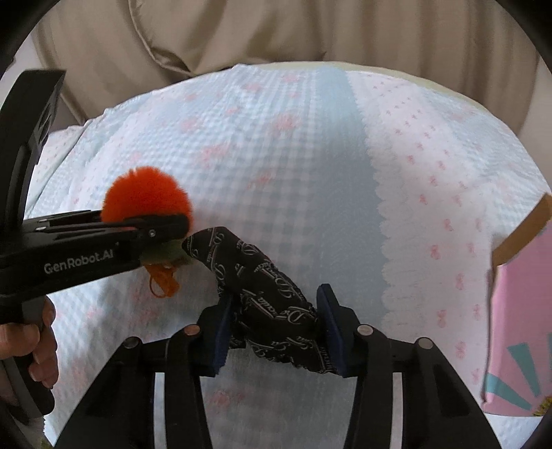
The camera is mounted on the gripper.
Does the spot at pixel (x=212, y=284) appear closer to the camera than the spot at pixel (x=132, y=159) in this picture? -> Yes.
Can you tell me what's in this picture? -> A black gripper reaches over a pale patterned quilt holding a crumpled black item and a fuzzy orange object, with a pink box at the right edge and part of a hand at the left.
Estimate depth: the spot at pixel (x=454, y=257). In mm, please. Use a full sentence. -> Seen from the camera, the spot at pixel (x=454, y=257) lies at a depth of 134 millimeters.
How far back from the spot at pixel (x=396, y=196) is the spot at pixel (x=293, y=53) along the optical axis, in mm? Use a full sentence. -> Along the optical axis, the spot at pixel (x=293, y=53) is offset behind the spot at pixel (x=396, y=196) by 283 millimeters.
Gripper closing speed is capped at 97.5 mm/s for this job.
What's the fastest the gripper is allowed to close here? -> The gripper may close at no more than 97.5 mm/s.
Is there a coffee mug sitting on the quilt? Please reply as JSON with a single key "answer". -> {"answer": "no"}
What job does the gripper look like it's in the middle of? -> Picking up small soft items
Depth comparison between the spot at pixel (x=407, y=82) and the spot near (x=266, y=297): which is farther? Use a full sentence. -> Of the pair the spot at pixel (x=407, y=82) and the spot near (x=266, y=297), the one farther out is the spot at pixel (x=407, y=82).
